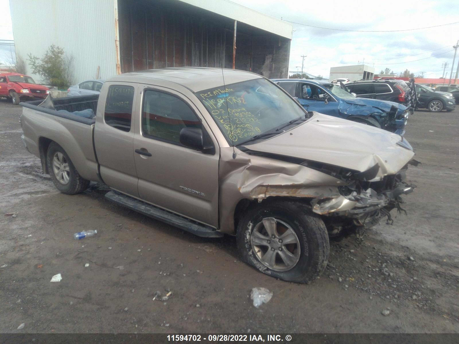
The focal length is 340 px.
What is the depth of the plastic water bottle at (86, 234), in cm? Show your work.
Edges: (73, 237), (97, 230)
Real span ≈ 30.1 cm
Span in the image = √((97 − 73)² + (237 − 230)²) = 25 px
Depth = focal length × real span ÷ span in the image = 340 × 30.1 ÷ 25 = 409.4 cm
